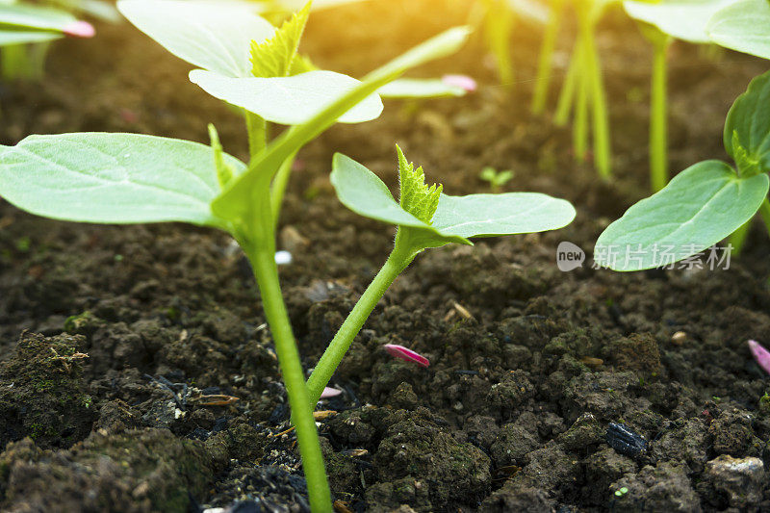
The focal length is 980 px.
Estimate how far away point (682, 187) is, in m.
0.240
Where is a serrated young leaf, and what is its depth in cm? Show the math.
Pixel: (417, 191)
Endpoints: (396, 145), (430, 222)
Size in pixels = √((430 − 396)² + (222 − 145)²) = 84 px
Real size ≈ 1.9 cm
Distance = focal length × real size / size in pixels = 980 × 1.9 / 84 = 22.2 cm
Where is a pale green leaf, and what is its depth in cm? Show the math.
Pixel: (327, 117)
Endpoints: (212, 206), (464, 27)
Size in pixels = √((464 − 212)² + (206 − 27)²) = 309 px
Real size ≈ 5.9 cm
Distance = focal length × real size / size in pixels = 980 × 5.9 / 309 = 18.7 cm
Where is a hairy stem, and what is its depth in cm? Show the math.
Pixel: (287, 347)
Endpoints: (255, 189), (321, 509)
Size in pixels = √((321 − 255)² + (509 − 189)²) = 327 px
Real size ≈ 6.7 cm
Distance = focal length × real size / size in pixels = 980 × 6.7 / 327 = 20.1 cm
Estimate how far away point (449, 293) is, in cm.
28.7
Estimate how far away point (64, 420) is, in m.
0.227
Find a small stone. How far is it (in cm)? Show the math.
Pixel: (736, 479)
Endpoints: (706, 463), (761, 493)
Size in pixels = √((761 − 706)² + (493 − 463)²) = 63 px
Real size ≈ 1.4 cm
Distance = focal length × real size / size in pixels = 980 × 1.4 / 63 = 21.8 cm
